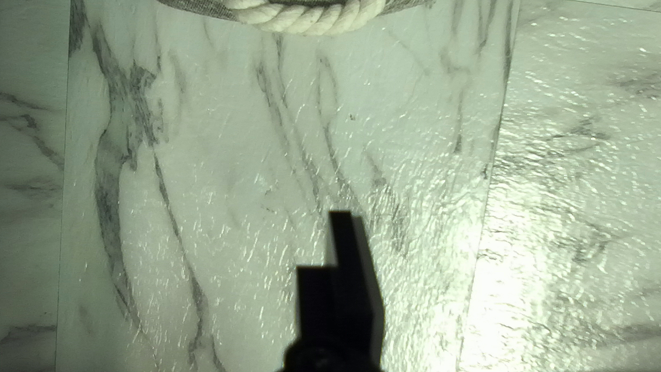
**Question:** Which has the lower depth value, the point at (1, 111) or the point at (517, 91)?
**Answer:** The point at (1, 111) is the nearer one.

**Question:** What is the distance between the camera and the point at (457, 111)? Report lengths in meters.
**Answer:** I'd estimate 0.48m.

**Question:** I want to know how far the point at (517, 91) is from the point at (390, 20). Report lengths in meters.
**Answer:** Straight line: 0.11m.

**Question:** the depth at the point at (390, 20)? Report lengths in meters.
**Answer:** Close to 0.46m.

